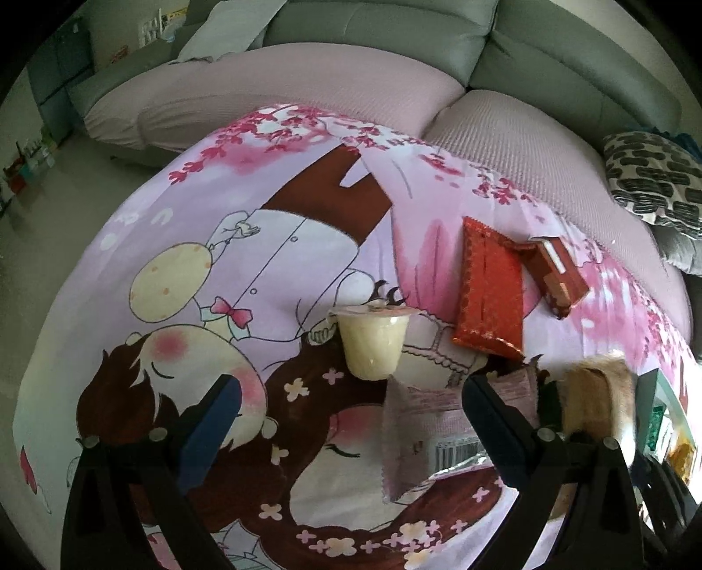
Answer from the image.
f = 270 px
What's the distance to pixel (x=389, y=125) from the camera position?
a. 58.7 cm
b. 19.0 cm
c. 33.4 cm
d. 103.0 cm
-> c
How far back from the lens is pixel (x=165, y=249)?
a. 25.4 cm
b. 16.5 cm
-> b
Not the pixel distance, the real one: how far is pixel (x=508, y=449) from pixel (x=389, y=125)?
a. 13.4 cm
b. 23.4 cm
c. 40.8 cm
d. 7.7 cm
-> c
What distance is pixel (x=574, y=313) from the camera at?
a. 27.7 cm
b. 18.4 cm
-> b
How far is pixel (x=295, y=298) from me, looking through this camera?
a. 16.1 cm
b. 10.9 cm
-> a
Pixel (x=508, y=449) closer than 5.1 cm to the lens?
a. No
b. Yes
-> a
